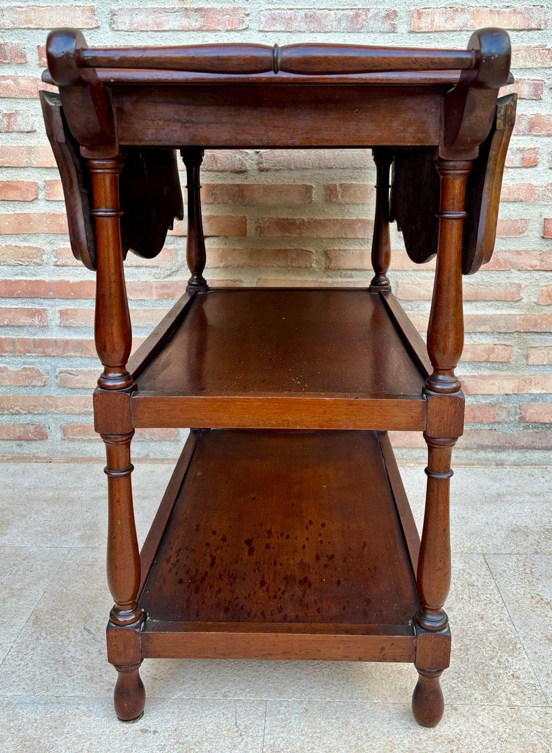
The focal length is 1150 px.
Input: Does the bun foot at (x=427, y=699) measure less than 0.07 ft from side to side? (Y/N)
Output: N
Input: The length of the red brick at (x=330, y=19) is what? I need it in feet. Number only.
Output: 0.8
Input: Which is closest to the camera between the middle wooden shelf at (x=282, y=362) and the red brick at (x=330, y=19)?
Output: middle wooden shelf
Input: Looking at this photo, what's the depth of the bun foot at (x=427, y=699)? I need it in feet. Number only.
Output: 4.8
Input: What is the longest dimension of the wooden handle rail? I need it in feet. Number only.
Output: 1.3
